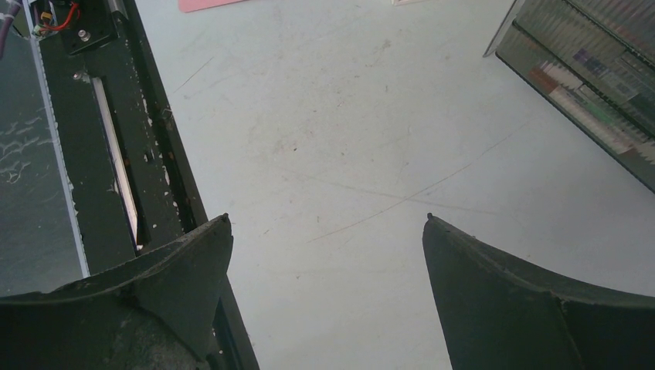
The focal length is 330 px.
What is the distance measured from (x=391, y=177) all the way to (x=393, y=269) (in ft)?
0.312

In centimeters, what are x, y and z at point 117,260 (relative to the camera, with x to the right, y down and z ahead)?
(-23.9, 8.4, 37.0)

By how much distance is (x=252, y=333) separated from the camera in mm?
342

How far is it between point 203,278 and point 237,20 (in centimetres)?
39.6

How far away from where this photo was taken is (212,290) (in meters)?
0.122

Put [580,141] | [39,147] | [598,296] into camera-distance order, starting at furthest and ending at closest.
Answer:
[39,147] → [580,141] → [598,296]

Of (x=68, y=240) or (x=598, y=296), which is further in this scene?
(x=68, y=240)

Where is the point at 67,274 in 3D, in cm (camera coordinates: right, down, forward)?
(-30.1, 10.3, 37.7)

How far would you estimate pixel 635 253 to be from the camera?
31.0cm

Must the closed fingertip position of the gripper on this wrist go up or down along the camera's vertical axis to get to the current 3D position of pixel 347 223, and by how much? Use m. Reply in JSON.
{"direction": "down", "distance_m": 0.023}

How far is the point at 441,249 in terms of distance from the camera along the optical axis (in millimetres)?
124

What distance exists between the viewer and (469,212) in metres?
0.338

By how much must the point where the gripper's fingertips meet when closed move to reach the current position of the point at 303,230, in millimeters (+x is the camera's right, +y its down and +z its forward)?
(-26, 31, 207)

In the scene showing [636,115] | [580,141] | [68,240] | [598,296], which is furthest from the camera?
[68,240]

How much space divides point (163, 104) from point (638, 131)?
0.494 metres

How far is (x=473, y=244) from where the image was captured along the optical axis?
0.107m

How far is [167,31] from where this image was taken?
1.410 ft

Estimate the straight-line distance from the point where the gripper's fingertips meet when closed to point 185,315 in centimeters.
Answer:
6.9

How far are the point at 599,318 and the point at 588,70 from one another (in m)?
0.317

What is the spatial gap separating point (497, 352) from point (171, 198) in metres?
0.373

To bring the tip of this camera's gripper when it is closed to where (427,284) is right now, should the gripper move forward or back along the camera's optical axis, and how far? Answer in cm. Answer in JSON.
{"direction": "forward", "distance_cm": 18.0}

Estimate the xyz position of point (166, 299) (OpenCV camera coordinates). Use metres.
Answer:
(-0.044, 0.030, 0.088)

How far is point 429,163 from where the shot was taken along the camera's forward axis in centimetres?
35.3

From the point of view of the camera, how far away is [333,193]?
1.181 ft

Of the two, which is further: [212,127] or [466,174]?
[212,127]

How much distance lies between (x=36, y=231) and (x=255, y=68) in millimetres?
325

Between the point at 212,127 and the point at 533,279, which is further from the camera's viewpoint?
the point at 212,127
